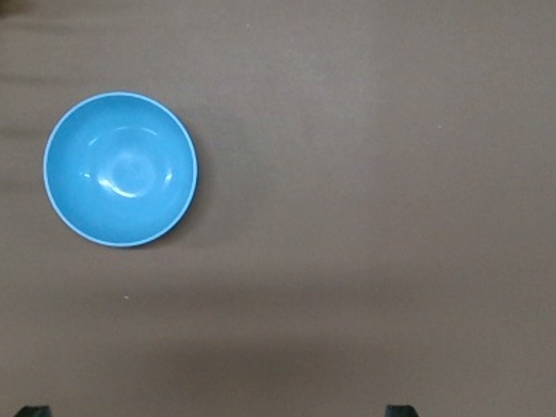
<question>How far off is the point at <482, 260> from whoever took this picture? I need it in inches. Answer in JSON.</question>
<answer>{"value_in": 21.9}</answer>
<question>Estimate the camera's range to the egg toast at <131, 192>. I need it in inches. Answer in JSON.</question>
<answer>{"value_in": null}</answer>
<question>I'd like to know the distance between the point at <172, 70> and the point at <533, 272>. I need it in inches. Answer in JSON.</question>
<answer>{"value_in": 15.9}</answer>
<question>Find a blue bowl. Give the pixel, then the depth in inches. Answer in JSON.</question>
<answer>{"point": [119, 169], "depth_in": 20.7}</answer>
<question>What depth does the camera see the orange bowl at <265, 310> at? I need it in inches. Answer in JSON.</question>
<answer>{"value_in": null}</answer>
